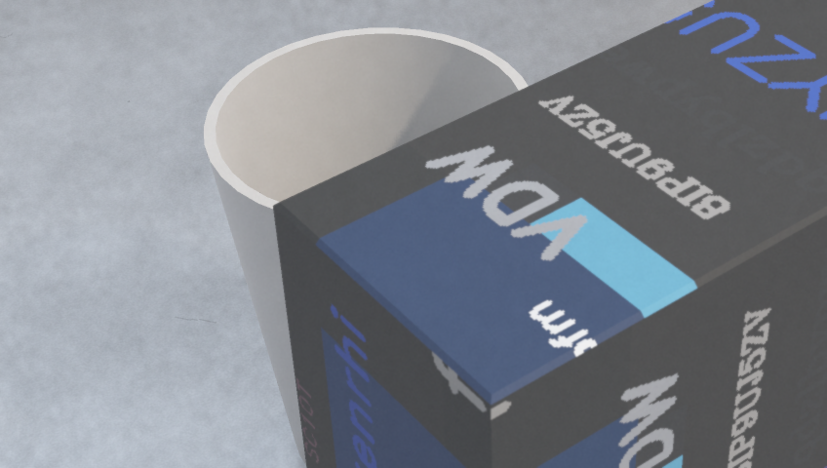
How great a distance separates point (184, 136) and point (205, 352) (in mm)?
118

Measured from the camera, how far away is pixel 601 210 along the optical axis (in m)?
0.24

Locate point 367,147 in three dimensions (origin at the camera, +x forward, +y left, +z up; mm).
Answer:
(458, 13, 24)

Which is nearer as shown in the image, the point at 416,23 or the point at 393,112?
the point at 393,112

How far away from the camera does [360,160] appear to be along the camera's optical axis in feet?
1.51

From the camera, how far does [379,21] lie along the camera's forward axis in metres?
0.65

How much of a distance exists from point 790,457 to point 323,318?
8.3 cm

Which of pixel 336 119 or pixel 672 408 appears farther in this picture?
pixel 336 119

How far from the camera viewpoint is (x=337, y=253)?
23.2 cm

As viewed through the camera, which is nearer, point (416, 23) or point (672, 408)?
point (672, 408)

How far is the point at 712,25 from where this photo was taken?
273mm

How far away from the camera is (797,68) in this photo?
0.26 metres

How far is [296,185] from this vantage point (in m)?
0.45

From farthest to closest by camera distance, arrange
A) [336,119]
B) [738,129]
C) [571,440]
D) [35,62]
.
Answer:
[35,62] > [336,119] > [738,129] > [571,440]

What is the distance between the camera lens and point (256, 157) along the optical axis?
17.21 inches

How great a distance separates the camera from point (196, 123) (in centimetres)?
60.3

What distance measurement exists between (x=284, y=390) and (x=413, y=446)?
214 millimetres

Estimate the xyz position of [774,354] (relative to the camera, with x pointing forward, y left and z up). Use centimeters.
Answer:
(24.6, -5.5, -1.8)

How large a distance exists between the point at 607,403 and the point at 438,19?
0.44 metres

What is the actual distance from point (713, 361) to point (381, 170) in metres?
0.06

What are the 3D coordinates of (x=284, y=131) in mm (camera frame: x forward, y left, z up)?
(444, 35, 28)

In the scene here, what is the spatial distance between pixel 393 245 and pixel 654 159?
0.142 ft

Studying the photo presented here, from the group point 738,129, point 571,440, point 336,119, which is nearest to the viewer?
point 571,440
